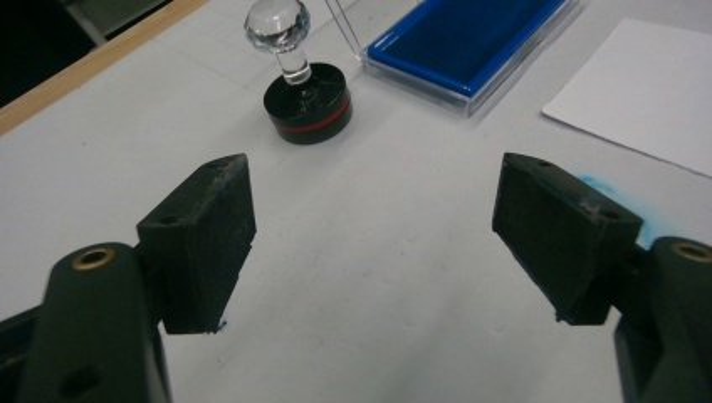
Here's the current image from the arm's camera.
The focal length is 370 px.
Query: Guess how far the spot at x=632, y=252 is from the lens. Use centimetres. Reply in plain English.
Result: Roughly 7.5cm from the viewpoint.
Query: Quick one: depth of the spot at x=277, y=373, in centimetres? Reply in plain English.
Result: That's 15.4cm.
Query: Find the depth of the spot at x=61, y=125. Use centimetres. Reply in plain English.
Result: The spot at x=61, y=125 sits about 29.4cm away.
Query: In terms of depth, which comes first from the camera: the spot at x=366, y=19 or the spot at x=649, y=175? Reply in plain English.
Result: Going with the spot at x=649, y=175.
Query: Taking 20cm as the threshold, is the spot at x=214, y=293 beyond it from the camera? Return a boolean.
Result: False
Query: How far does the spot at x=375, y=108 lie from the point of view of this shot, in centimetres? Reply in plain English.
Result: About 23.6cm.
